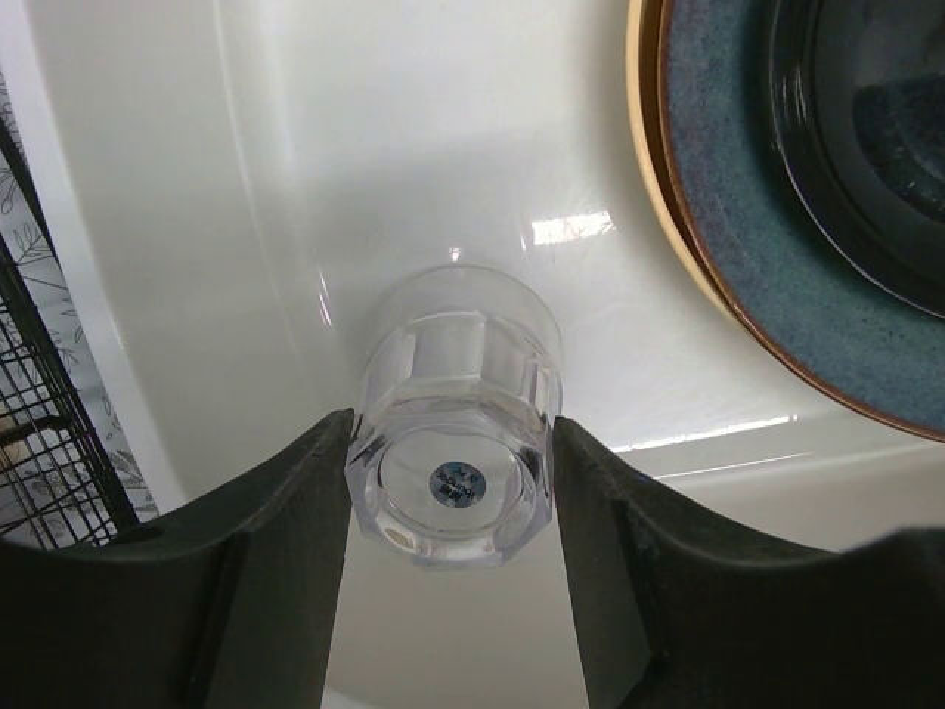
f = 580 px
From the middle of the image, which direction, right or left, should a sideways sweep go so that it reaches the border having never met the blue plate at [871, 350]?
left

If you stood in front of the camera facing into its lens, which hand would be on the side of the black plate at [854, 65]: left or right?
left

